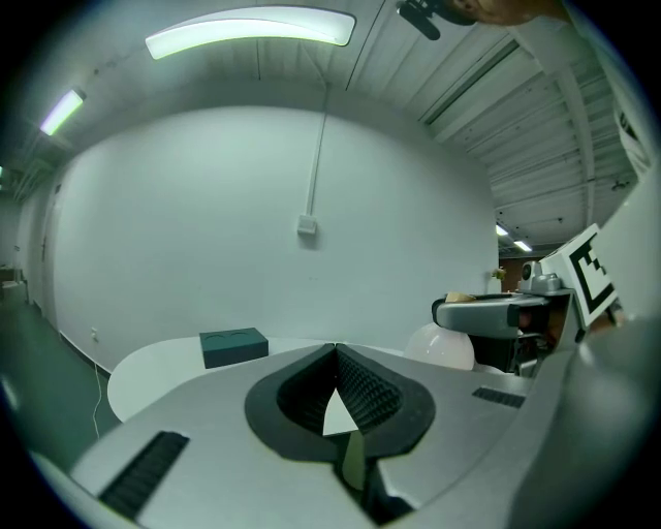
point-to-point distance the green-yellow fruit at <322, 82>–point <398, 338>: not visible
teal box (x, y): <233, 347>
real distance point <356, 220> to point <433, 139>: 118.9 centimetres
